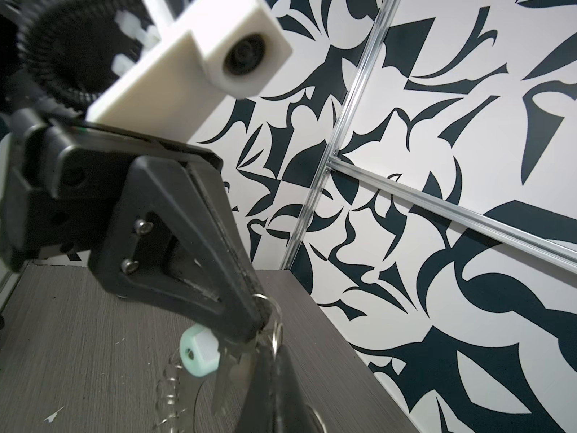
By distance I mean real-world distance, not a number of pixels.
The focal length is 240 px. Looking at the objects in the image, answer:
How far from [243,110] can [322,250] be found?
0.487m

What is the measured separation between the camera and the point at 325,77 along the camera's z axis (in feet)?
2.442

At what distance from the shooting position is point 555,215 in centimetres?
44.0

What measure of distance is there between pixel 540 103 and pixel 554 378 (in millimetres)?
441

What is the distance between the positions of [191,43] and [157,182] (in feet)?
0.164

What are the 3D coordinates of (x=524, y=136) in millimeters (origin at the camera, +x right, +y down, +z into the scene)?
(440, -140, 482)

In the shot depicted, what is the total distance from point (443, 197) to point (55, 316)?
81.4 cm

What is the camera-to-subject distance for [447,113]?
0.591m

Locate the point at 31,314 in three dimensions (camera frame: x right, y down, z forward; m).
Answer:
(-0.450, 0.160, 0.393)

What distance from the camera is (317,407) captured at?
46.3 centimetres

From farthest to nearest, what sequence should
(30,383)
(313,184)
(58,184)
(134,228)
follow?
(313,184) > (30,383) > (134,228) > (58,184)

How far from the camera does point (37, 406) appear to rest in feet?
0.967

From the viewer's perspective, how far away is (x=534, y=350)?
43.8cm

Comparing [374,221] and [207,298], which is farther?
[374,221]

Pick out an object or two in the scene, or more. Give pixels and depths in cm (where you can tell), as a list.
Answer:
- keyring (176, 381)
- keys (205, 354): 11.3 cm

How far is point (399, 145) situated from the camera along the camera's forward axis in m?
0.674

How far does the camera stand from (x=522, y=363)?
1.466 feet

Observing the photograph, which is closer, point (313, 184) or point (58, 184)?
point (58, 184)
